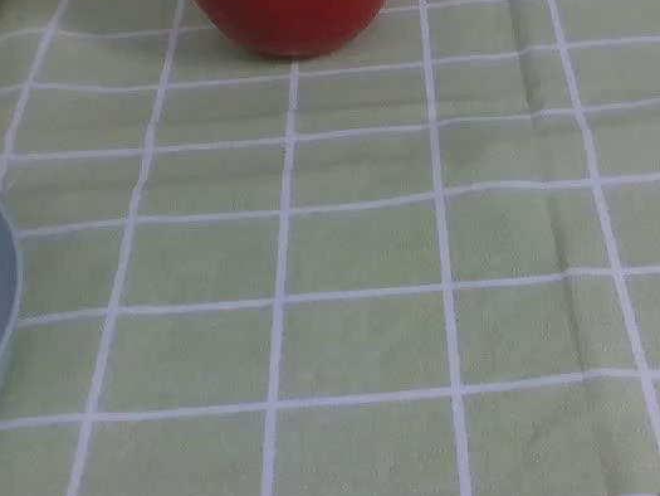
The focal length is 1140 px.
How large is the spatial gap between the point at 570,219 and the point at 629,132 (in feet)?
0.153

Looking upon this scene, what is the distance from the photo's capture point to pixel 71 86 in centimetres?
42.8

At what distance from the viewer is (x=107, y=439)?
0.294 meters

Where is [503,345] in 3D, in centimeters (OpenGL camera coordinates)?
(4.6, -2.6, -30.0)

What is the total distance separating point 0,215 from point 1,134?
75 mm

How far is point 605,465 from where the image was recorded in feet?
0.875

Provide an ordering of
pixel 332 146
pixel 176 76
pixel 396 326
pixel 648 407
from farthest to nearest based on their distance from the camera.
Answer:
pixel 176 76 → pixel 332 146 → pixel 396 326 → pixel 648 407

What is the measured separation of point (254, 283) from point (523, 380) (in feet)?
0.283

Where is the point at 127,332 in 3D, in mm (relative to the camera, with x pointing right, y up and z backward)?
(-57, -24, -324)

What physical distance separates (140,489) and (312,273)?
8.5 centimetres

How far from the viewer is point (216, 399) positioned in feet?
0.982

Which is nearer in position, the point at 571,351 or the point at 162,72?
the point at 571,351

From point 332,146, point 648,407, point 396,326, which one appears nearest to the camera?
point 648,407

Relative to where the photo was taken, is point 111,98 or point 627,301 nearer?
point 627,301

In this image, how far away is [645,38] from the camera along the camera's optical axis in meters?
0.404

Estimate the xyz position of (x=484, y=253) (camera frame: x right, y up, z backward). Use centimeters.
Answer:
(4.5, -0.2, -32.9)

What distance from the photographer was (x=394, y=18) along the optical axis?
0.438 meters

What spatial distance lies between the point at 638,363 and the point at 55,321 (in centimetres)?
16.4

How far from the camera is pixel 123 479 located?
11.14 inches

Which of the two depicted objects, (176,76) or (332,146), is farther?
(176,76)

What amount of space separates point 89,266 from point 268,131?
3.20 inches

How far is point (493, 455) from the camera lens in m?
0.273

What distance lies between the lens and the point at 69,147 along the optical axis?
397mm
